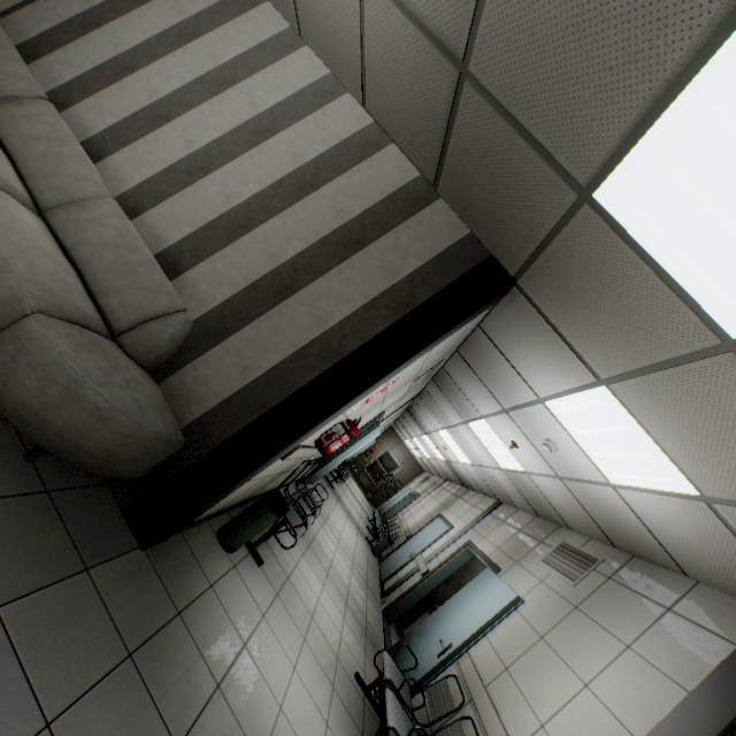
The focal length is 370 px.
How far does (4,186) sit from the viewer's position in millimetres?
2543

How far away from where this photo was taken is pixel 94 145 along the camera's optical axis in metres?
3.20

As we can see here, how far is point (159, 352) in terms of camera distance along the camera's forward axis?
2691 millimetres

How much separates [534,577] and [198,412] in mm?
4768

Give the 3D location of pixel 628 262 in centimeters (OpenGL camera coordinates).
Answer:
(137, 55, -194)

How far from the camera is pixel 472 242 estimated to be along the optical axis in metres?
2.97

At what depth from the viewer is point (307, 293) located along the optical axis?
2.88 metres

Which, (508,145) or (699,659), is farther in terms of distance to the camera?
(699,659)

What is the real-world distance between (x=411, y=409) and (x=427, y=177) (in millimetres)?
8574

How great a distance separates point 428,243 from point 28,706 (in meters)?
3.31

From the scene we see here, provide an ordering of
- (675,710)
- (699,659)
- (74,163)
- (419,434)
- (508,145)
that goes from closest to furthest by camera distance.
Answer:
(508,145)
(675,710)
(699,659)
(74,163)
(419,434)

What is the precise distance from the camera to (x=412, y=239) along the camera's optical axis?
2977 millimetres

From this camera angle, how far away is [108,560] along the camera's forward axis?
7.12 feet

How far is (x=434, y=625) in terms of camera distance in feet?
17.0

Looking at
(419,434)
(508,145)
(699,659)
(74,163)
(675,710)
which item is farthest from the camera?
(419,434)

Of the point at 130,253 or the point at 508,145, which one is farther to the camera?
the point at 130,253

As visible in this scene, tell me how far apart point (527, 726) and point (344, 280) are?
4.02m

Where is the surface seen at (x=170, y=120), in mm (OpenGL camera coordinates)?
(-1741, 2187, -3248)

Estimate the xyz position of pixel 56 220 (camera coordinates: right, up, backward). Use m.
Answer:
(-2.35, 1.12, -2.78)

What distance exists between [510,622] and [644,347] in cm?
387

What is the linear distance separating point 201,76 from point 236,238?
1699 millimetres

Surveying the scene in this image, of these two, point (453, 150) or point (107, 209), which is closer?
point (453, 150)

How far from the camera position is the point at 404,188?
3082 mm
